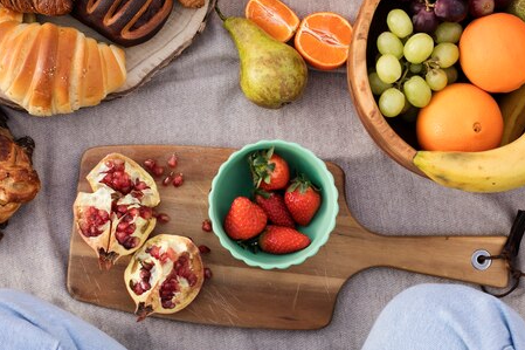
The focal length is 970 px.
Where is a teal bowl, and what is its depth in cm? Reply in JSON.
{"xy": [243, 185], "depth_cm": 97.8}
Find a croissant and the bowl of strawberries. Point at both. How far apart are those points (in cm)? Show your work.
Croissant: at (48, 64), depth ≈ 96.1 cm
Bowl of strawberries: at (273, 204), depth ≈ 94.9 cm
Offset across the image ≈ 26.0 cm
Depth offset = 96.1 - 94.9 = 1.2 cm
Straight-line distance = √(offset across the image² + depth offset²) = √(26.0² + 1.2²) = 26.0 cm
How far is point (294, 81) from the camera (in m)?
0.979
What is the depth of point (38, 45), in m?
0.964
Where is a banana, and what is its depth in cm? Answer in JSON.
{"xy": [517, 152], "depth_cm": 84.6}
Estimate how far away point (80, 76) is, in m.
0.967
